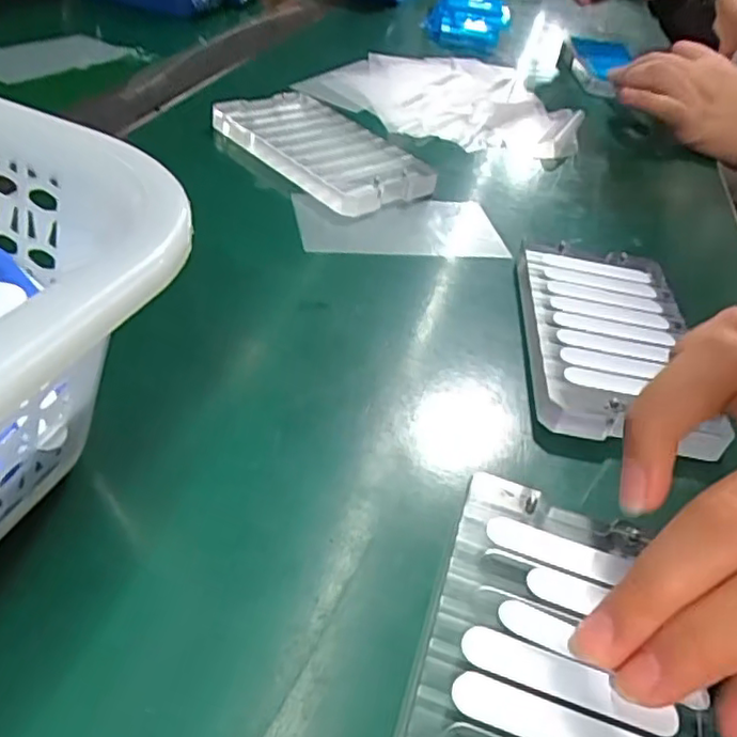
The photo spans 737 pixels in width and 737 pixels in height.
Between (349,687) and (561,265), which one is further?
(561,265)

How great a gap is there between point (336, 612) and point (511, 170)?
30.9 centimetres

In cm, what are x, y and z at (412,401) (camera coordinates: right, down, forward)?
(1.6, 1.2, 24.3)

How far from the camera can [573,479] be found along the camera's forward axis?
223 mm

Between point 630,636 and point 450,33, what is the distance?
57.5 cm

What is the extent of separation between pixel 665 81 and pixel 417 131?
0.195 metres

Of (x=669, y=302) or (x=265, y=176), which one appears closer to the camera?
(x=669, y=302)

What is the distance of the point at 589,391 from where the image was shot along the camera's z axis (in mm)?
243

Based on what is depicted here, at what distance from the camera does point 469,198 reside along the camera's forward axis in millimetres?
367

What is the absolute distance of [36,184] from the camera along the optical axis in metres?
0.178

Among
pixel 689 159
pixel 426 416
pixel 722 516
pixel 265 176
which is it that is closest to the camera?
pixel 722 516

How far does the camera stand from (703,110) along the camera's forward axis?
475 mm

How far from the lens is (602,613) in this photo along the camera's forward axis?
0.162 metres

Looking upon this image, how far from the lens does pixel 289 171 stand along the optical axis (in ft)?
1.161

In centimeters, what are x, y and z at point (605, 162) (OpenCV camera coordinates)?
(15.8, -13.8, 44.5)

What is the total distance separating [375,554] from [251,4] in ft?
1.905

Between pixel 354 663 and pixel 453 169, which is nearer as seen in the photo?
pixel 354 663

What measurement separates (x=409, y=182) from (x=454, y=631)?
0.252m

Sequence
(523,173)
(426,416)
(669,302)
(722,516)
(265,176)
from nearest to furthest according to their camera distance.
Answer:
(722,516) → (426,416) → (669,302) → (265,176) → (523,173)

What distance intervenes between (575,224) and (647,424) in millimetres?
222

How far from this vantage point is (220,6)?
22.79 inches

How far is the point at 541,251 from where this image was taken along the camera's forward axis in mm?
316

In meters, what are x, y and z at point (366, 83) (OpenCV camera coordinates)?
(-0.001, -0.208, 0.486)
